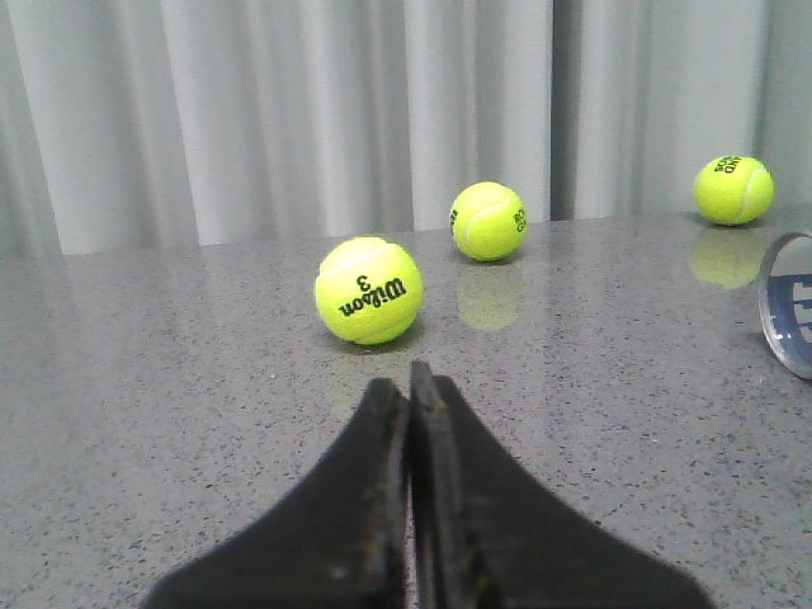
The real width of the yellow ball at (x=368, y=291) is roughly 66mm.
From the lens, the yellow ball at (x=368, y=291) is about 367mm away.
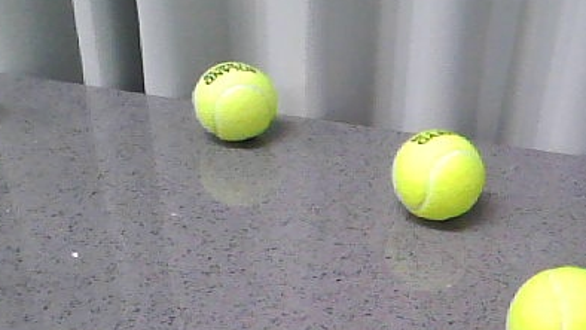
The real width of the Wilson tennis ball at (x=232, y=97) is roughly 69mm.
From the lens, the Wilson tennis ball at (x=232, y=97) is about 598mm away.
